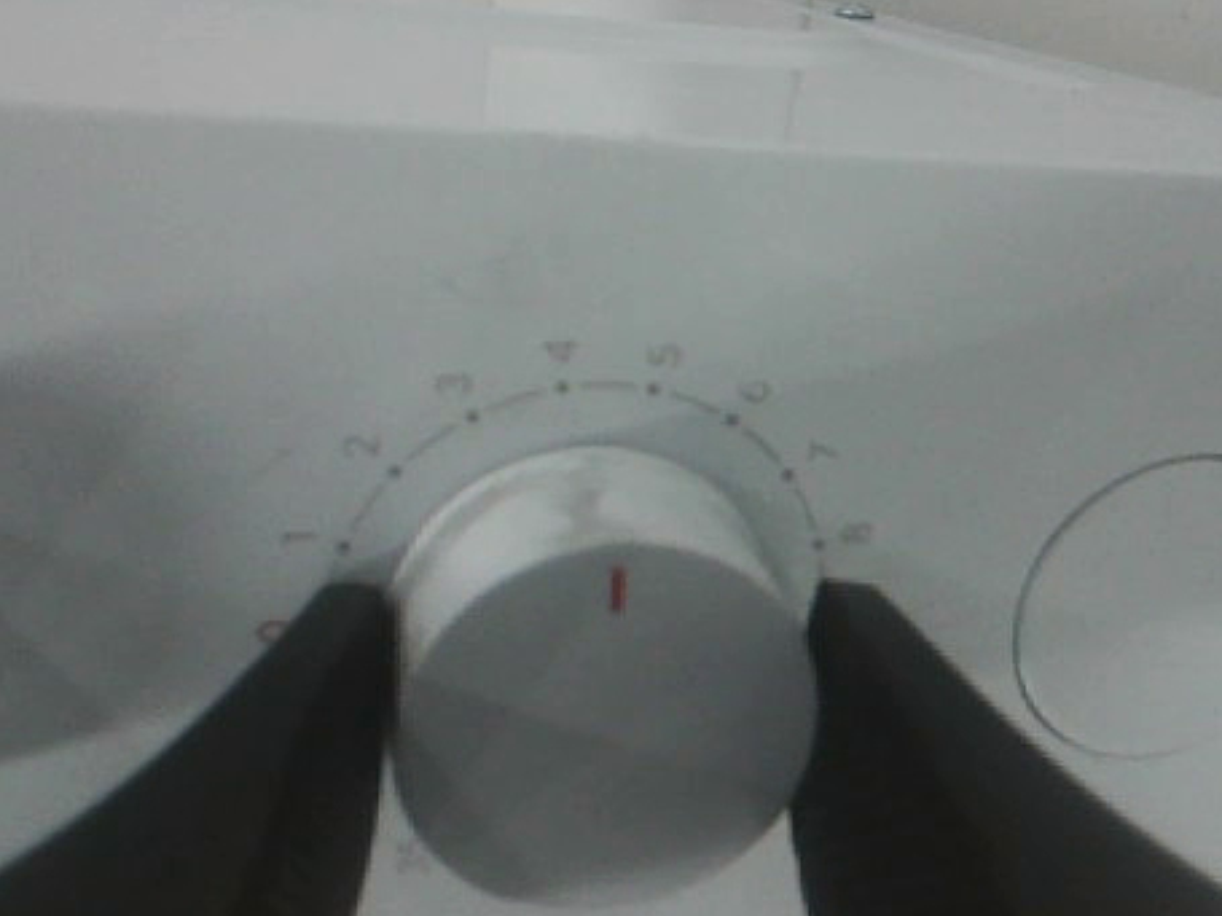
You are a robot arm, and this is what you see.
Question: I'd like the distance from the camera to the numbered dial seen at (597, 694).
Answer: Around 11 cm

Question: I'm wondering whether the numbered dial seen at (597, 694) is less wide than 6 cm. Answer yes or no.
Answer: Yes

